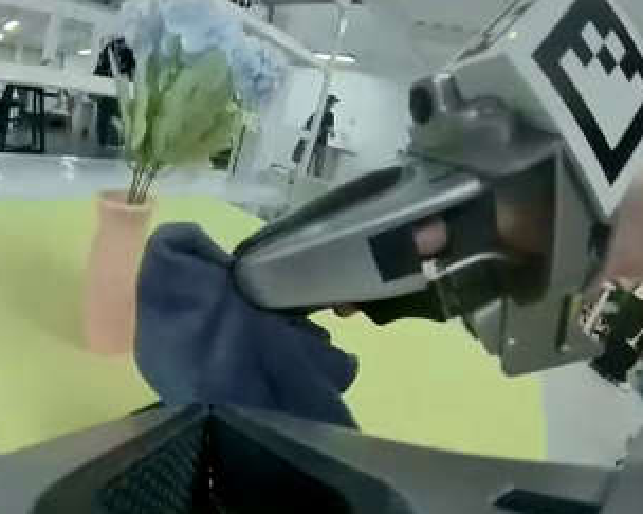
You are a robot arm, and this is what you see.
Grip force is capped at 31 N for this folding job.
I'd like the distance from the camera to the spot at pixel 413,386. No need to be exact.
I'd say 36 centimeters.
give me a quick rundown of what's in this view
A grey gripper coming in from the right is pinching a dark blue cloth over a yellow-green surface, with another gripper's jaws along the bottom edge. A pink vase of pale blue flowers stands on the left. Behind it is a bright white indoor space with people in the background.
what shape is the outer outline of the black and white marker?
Square, seen tilted
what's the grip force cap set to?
31 N
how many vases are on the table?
There is one vase.
